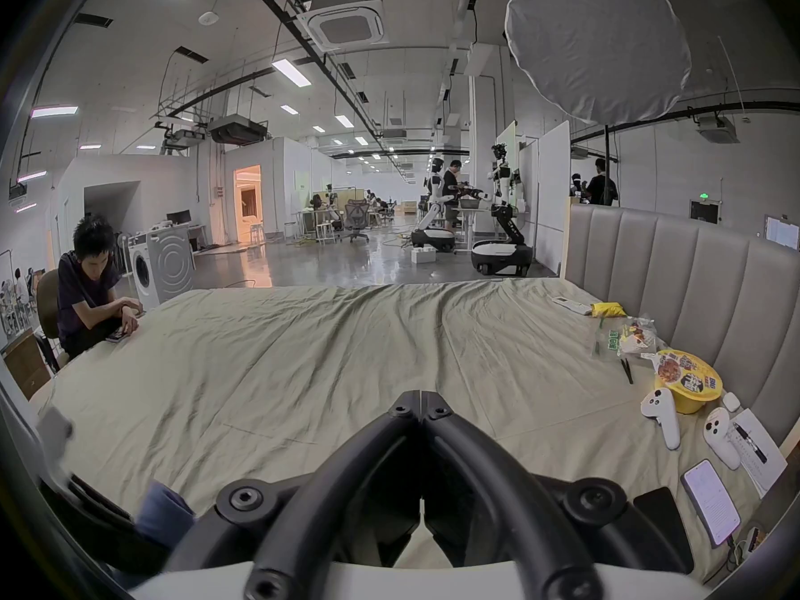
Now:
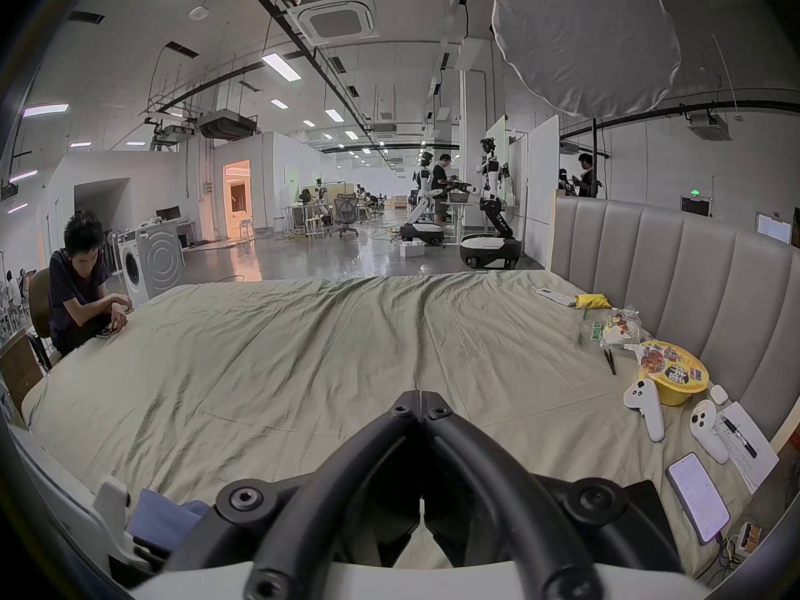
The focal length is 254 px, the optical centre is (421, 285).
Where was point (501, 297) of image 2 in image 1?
[518, 305]
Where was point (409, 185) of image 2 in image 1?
[419, 191]
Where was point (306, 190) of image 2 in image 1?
[317, 196]
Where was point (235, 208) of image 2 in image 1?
[246, 212]
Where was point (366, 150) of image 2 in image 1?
[375, 156]
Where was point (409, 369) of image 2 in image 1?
[431, 380]
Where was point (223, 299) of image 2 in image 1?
[237, 305]
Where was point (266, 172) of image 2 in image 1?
[277, 178]
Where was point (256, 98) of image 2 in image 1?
[267, 103]
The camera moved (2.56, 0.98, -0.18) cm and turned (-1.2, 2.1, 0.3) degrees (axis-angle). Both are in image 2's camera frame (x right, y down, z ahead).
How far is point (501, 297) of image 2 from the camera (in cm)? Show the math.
In image 1: (518, 305)
Lens distortion: small
Without the rotation = (518, 305) rotated by (1.2, -2.1, -0.3) degrees = (507, 299)
Parallax in x = 507 − 501 = 6 px, too small to triangulate
Estimated depth ≈ 83.1 cm
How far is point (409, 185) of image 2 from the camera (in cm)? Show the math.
In image 1: (419, 191)
Lens distortion: small
Without the rotation = (419, 191) rotated by (1.2, -2.1, -0.3) degrees = (409, 185)
Parallax in x = 409 − 409 = 0 px, too small to triangulate
Estimated depth ≈ 651.0 cm
